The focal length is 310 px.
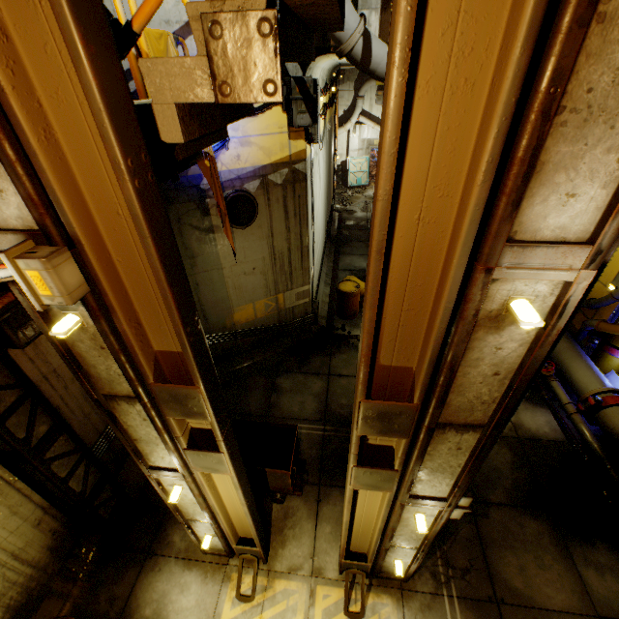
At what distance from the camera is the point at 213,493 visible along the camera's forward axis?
3.99 metres

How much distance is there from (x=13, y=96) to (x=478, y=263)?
7.85ft

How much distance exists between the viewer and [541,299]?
5.91ft

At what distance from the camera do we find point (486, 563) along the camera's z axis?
5.39 meters

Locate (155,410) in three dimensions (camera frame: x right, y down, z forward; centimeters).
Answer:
(-147, 96, 294)

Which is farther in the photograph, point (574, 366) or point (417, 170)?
point (574, 366)

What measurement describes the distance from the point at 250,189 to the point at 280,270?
87.5 inches

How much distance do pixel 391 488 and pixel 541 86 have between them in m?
3.39

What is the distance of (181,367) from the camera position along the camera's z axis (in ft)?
8.85

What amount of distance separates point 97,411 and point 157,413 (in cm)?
381

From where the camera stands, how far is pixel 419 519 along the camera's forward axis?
3.63 m

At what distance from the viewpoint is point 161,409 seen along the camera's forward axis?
284cm

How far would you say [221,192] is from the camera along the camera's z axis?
18.2 feet

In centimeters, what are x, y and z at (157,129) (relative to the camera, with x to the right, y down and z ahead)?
(-108, -128, 220)

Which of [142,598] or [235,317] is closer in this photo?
[142,598]

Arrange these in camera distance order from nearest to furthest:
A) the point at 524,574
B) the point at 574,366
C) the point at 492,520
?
the point at 524,574 → the point at 492,520 → the point at 574,366

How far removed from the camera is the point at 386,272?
1.91m

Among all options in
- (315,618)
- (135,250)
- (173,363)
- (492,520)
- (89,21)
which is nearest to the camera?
(89,21)

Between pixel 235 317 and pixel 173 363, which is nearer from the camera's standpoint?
pixel 173 363

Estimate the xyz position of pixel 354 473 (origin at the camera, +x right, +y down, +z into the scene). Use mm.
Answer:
(451, 1644, 3104)

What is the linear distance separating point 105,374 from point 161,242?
5.23ft

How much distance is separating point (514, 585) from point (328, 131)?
1453 cm

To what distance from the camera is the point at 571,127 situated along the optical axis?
4.27ft
